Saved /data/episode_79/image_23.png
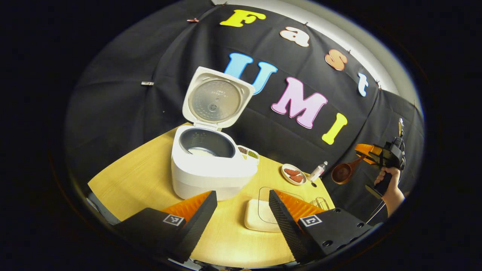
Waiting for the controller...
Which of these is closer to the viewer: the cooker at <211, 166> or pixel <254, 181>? The cooker at <211, 166>
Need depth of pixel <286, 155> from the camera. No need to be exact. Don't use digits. Eighty-seven centimetres
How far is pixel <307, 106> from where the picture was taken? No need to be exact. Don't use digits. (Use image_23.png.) Seventy-two centimetres
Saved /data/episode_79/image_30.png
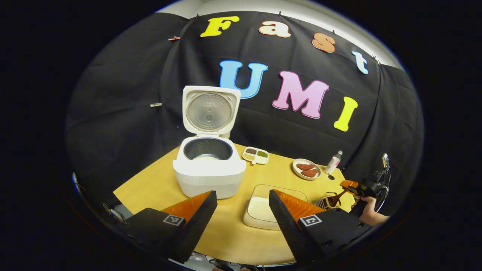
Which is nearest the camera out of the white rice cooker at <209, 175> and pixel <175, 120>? The white rice cooker at <209, 175>
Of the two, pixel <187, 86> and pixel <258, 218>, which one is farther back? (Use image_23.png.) Pixel <187, 86>
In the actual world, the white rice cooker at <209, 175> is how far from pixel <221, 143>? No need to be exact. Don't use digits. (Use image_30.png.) Twenty-six centimetres
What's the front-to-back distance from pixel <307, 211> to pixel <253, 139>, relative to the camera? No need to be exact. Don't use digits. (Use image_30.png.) Eighty-one centimetres
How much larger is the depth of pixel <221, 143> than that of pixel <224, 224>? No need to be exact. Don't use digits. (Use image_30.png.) Twenty-five centimetres
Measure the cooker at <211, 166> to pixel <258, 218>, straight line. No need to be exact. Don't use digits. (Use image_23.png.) Twenty-six centimetres
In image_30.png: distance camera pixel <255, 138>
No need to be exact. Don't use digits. Eighty-eight centimetres
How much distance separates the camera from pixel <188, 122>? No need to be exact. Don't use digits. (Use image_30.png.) Fifty centimetres
